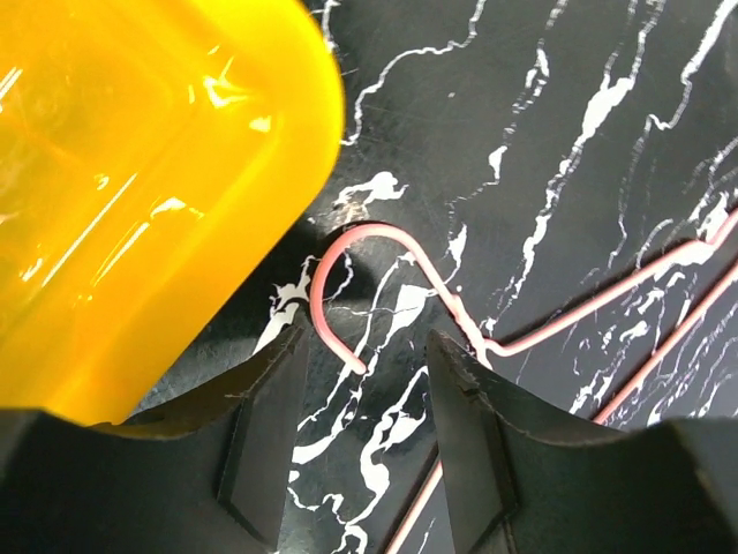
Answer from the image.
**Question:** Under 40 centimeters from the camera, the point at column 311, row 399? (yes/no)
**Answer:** Yes.

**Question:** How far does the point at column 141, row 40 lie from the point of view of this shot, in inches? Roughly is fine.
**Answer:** 4 inches.

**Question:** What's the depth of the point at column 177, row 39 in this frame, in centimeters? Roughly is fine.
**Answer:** 11 centimeters.

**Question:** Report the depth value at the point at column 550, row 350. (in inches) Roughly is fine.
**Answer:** 9 inches.

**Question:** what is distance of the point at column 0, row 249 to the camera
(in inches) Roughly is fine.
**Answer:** 4 inches.

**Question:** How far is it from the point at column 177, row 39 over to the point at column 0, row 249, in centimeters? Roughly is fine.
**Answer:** 7 centimeters.

